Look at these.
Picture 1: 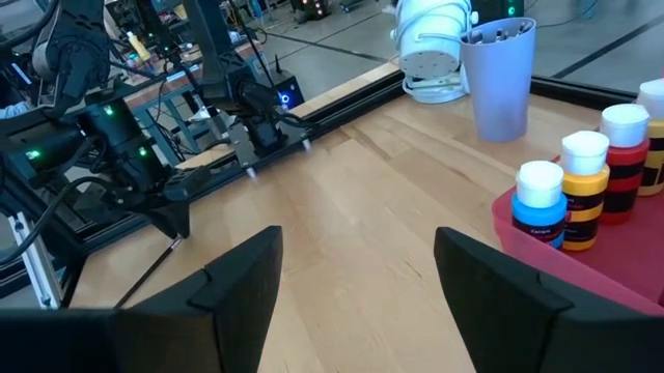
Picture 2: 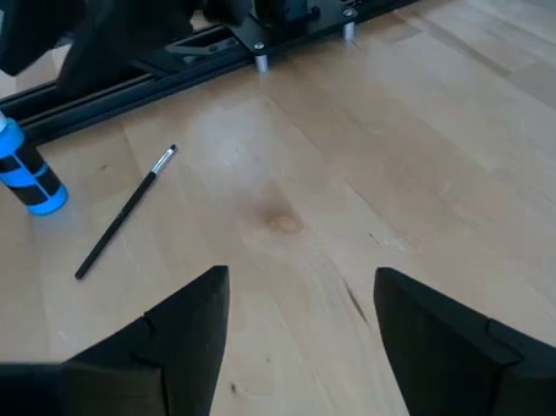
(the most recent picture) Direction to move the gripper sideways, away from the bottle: right.
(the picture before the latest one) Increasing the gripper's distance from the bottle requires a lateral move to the left.
